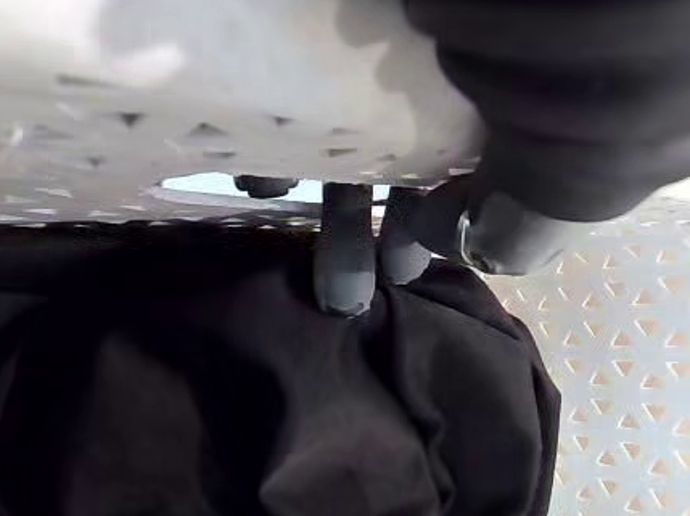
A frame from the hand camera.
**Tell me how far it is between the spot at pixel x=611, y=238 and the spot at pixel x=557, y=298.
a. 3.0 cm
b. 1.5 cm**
a. 3.0 cm

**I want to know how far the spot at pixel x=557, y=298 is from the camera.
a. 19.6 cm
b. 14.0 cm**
a. 19.6 cm

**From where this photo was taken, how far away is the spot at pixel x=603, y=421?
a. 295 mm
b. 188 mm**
b. 188 mm

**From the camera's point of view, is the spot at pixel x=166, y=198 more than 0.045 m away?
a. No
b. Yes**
b. Yes

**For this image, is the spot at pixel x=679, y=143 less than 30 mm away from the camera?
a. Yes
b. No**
b. No

